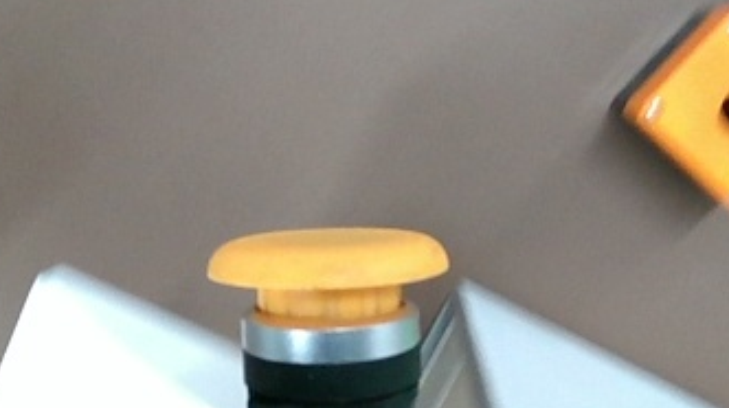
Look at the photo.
Locate the yellow button and estimate the distance from the camera (cm).

(x=328, y=270), 13 centimeters

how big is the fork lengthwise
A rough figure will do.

no fork in view

